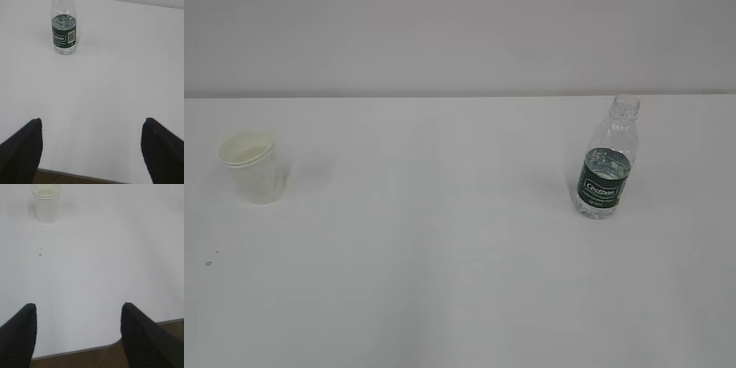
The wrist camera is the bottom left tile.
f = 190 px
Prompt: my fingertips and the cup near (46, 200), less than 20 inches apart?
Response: yes

